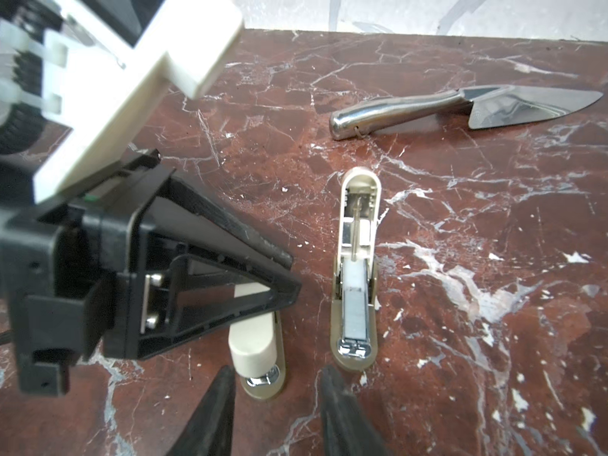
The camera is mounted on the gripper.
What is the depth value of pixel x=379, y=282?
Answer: 0.191 meters
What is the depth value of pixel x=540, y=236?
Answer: 0.211 meters
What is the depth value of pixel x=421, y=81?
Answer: 0.372 meters
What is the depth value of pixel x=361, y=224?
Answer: 0.167 meters
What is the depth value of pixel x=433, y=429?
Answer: 0.140 meters
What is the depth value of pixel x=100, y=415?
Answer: 0.140 meters
